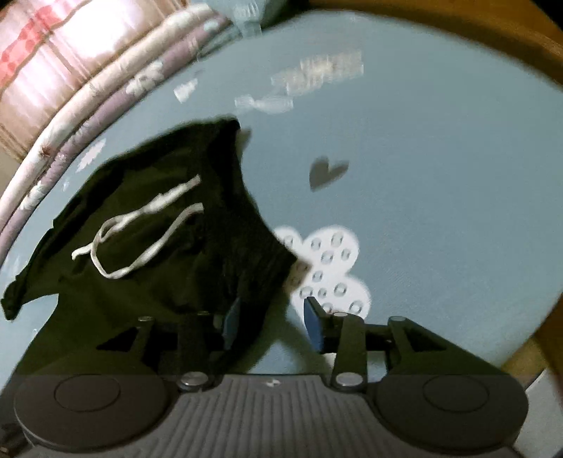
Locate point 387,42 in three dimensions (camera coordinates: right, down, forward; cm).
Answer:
(21.3, -37.8, 35.5)

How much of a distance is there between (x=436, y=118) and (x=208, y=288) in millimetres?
287

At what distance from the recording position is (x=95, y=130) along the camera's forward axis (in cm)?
76.0

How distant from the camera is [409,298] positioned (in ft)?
0.523

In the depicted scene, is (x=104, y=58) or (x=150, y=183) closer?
(x=150, y=183)

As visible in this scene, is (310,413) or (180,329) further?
(180,329)

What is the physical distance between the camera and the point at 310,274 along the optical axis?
0.648 ft

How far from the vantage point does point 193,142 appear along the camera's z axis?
29.9cm

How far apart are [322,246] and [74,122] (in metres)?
1.048

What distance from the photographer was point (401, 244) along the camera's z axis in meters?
0.181

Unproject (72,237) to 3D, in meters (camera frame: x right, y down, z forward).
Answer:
(-0.402, -0.011, 0.411)

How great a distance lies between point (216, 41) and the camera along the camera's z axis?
0.719m

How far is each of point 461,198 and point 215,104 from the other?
426 millimetres

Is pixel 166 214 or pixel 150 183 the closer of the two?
pixel 166 214

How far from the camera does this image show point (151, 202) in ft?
0.948

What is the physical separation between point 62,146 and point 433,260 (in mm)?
1192

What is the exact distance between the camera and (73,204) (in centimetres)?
40.1

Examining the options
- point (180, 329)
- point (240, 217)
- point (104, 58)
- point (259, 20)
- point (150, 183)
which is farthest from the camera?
point (104, 58)

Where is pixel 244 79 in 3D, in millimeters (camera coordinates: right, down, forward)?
(-61, -327, 450)

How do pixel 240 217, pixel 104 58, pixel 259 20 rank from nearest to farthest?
pixel 240 217
pixel 259 20
pixel 104 58

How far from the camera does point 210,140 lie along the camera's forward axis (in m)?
0.267

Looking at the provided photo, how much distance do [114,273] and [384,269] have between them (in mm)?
272

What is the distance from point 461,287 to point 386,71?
1.069 ft
